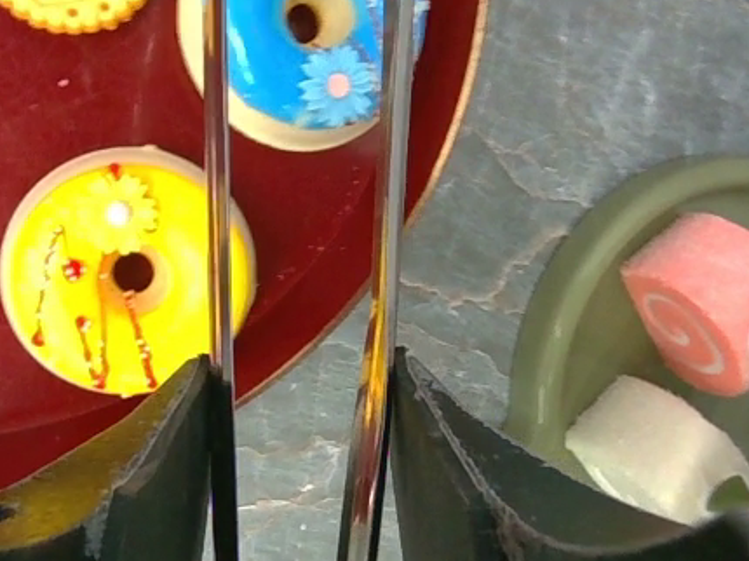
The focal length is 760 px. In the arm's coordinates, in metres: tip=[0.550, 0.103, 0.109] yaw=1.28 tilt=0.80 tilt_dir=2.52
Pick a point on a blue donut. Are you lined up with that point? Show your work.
Blue donut: pixel (307, 16)
Spot straight below the gripper: (210, 301)
Offset right in the picture ~ 0.021 m
Offset up in the picture ~ 0.080 m
Picture right, in the arm's axes = (cos(yaw), sin(yaw)) = (cos(1.28), sin(1.28)) = (0.287, 0.958)
Picture up, in the arm's axes = (-sin(yaw), cos(yaw)) = (-0.958, 0.287)
Move = offset right * picture right + offset up * picture up = 0.021 * (0.287, 0.958) + 0.080 * (-0.958, 0.287) = (-0.071, 0.043) m
New position = tip + move = (0.550, 0.103) + (-0.071, 0.043) = (0.479, 0.146) m
Distance to move = sqrt((-0.071)**2 + 0.043**2) = 0.083 m
Lined up (within 0.02 m)? 0.083 >= 0.02, so no
